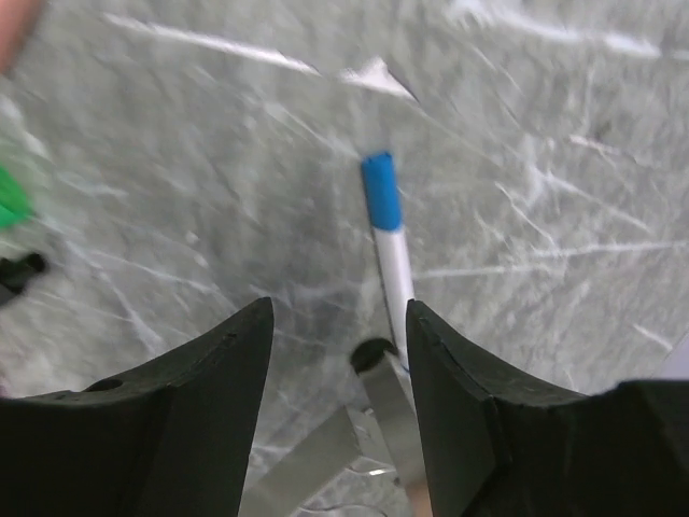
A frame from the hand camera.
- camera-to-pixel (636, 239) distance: 237 mm
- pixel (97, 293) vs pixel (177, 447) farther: Pixel (97, 293)
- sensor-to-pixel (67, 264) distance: 152 mm
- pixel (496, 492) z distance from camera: 61 mm
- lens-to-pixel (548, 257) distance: 223 mm
